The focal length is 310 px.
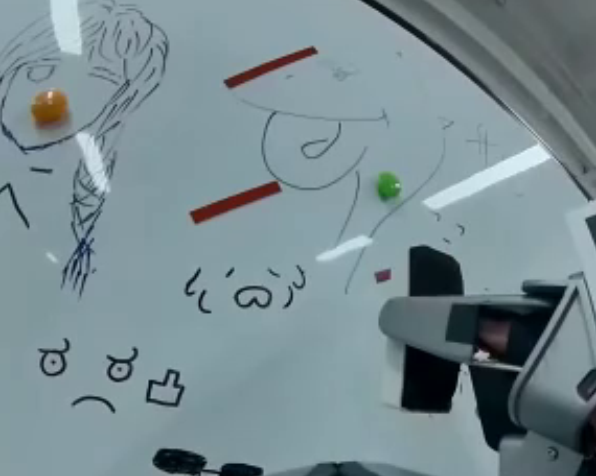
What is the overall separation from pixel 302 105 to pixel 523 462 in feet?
1.101

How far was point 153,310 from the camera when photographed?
0.211 meters

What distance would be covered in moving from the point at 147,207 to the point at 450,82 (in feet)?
1.561

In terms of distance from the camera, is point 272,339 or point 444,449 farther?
point 444,449

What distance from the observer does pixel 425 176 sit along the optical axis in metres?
0.364

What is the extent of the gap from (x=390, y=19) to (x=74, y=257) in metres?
0.517

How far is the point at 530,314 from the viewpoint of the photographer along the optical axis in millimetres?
108

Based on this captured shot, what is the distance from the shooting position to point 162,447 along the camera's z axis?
0.180 meters

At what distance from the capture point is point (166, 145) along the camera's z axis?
253 mm

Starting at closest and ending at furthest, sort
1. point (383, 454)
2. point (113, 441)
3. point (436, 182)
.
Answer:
1. point (113, 441)
2. point (383, 454)
3. point (436, 182)

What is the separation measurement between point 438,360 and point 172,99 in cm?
29.3

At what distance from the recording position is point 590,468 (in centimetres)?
6.8

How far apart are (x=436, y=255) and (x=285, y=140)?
0.173 m

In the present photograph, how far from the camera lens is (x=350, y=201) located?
0.307 m

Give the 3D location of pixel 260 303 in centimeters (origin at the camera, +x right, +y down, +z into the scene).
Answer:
(-3.0, 5.0, 24.1)

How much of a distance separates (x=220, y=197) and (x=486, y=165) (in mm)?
392

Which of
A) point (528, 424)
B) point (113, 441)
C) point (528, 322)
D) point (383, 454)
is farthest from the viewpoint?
point (383, 454)

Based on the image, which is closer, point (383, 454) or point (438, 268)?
point (438, 268)

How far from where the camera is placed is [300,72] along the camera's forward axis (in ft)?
1.099

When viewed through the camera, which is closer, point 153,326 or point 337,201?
point 153,326

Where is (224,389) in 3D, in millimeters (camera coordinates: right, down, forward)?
(-56, 108, 210)

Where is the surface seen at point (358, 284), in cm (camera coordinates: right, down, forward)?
(5.5, 4.2, 28.1)

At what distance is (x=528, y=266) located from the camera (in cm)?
41.3
